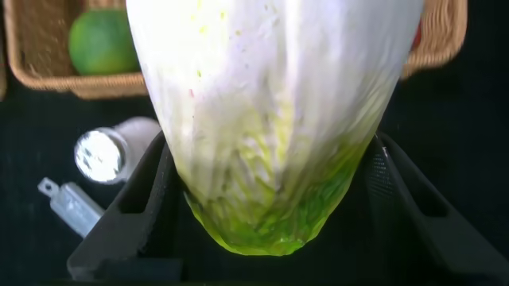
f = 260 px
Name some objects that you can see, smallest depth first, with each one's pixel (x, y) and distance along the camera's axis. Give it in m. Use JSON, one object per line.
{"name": "green fruit", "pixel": [101, 43], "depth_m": 0.234}
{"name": "woven basket", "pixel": [37, 30], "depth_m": 0.259}

